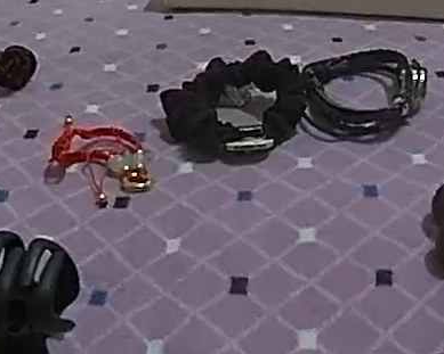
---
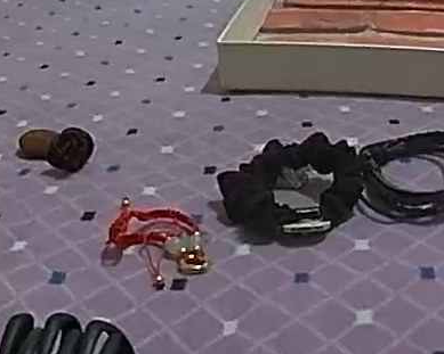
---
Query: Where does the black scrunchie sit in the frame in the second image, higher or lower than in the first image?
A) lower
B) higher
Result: A)
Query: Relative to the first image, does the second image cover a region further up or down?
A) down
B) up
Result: B)
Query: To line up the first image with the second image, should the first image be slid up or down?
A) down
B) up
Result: A)
